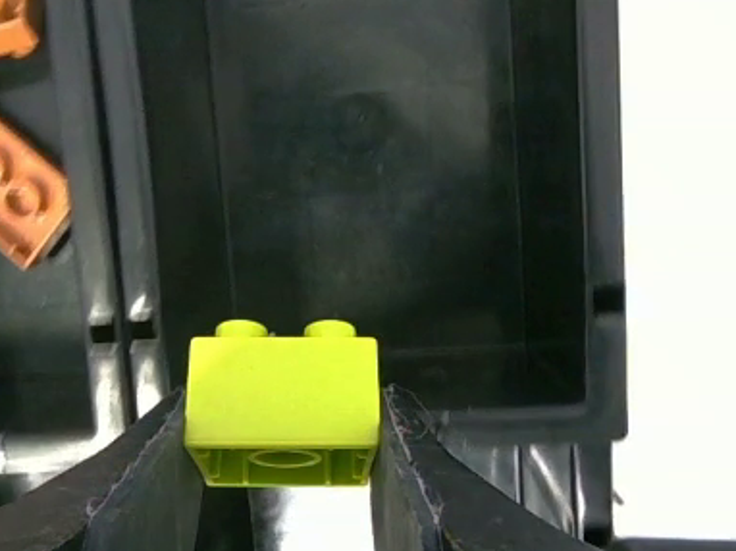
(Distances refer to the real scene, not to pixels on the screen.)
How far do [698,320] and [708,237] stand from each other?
28 mm

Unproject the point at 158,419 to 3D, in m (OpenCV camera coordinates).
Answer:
(-0.035, 0.024, 0.123)

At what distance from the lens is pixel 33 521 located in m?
0.08

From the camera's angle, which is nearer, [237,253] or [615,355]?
[615,355]

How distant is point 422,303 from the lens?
255mm

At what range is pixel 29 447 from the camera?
18.3cm

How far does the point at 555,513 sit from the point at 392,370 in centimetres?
7.1

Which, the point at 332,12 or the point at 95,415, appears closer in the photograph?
the point at 95,415

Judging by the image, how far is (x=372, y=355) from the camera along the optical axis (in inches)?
4.83

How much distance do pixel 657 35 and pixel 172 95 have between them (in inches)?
6.13

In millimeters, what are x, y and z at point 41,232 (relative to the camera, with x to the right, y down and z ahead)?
(-108, -14, 245)

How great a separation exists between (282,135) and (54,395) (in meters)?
0.11

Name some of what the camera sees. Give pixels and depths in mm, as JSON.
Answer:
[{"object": "pale yellow-green brick", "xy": [282, 403], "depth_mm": 117}]

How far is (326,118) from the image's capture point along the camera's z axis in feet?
0.82

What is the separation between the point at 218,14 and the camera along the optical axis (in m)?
0.25

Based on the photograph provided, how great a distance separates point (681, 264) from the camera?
259mm

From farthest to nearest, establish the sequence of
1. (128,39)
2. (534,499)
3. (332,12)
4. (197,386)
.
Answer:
(332,12) > (534,499) > (128,39) > (197,386)

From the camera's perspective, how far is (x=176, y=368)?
0.18 m
